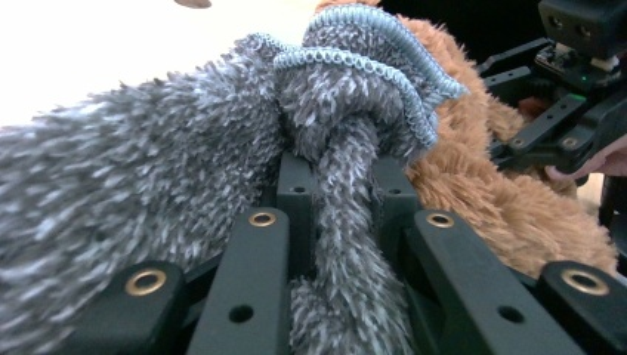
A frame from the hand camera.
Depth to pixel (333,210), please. approx. 8.7 cm
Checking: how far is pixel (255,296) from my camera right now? approx. 5.4 cm
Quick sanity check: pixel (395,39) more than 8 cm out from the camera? yes
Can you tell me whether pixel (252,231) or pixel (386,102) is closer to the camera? pixel (252,231)
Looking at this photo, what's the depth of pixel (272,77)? approx. 11.1 cm
